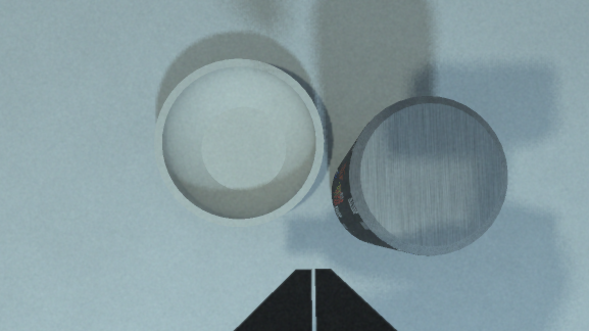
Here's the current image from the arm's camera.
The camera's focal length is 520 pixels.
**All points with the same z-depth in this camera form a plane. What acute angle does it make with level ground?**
7°

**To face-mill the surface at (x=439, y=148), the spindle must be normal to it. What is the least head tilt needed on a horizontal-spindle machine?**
90°

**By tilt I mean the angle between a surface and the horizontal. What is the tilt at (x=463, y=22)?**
0°

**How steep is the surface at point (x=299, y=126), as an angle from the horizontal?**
46°

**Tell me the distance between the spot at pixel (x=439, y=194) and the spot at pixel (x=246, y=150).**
151 millimeters

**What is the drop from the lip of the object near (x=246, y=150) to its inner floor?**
24 millimeters

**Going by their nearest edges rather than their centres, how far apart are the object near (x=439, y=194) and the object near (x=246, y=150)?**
10 millimeters

